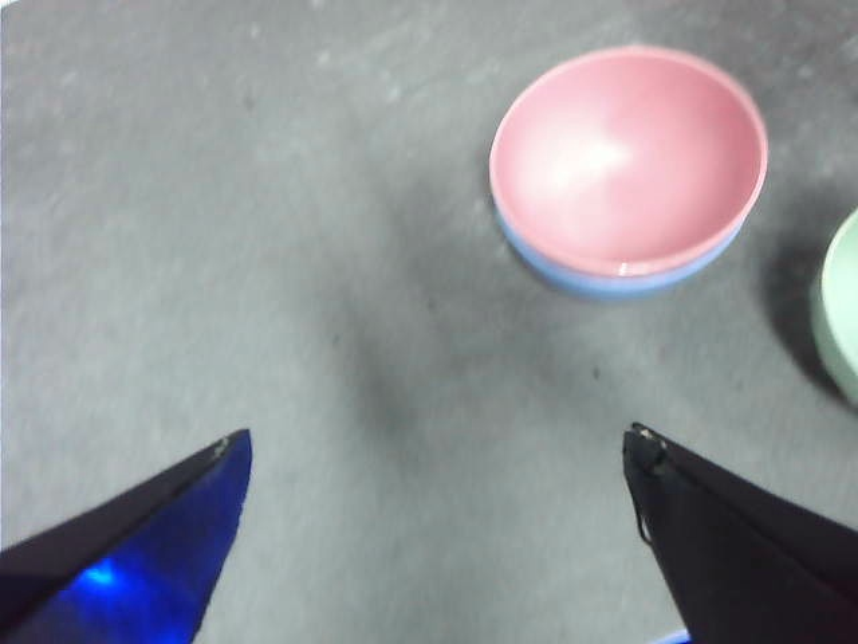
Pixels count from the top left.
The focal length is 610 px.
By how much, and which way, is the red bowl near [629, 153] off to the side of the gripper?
133 mm right
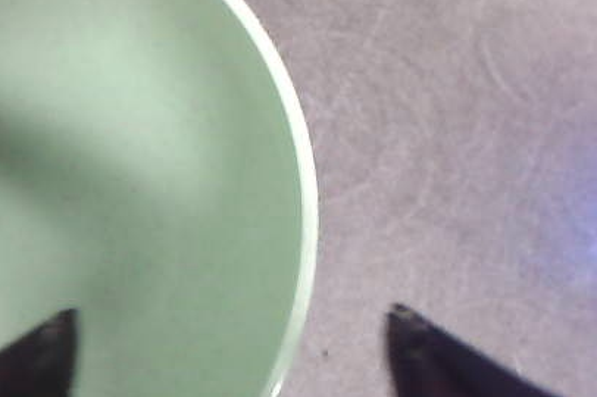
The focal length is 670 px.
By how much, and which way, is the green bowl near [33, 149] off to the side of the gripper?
67 mm left
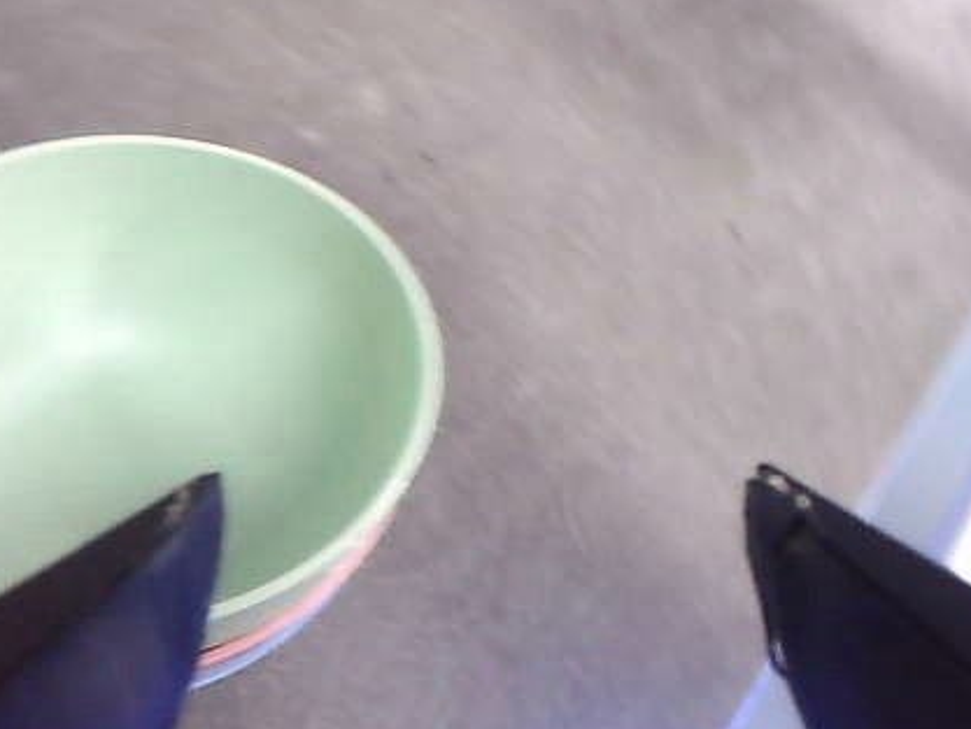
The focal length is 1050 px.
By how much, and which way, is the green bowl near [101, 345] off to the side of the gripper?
124 mm left
